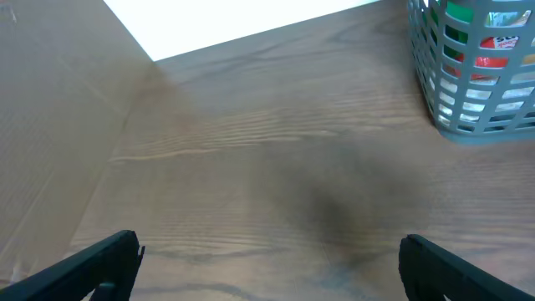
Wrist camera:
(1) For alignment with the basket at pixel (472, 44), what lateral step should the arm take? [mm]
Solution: That's 171 mm right.
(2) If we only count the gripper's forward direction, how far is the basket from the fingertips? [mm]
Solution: Something like 173 mm.
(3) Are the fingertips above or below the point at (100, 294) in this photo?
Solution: In the photo, the fingertips are above the point at (100, 294).
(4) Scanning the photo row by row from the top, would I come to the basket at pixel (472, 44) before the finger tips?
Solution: Yes.
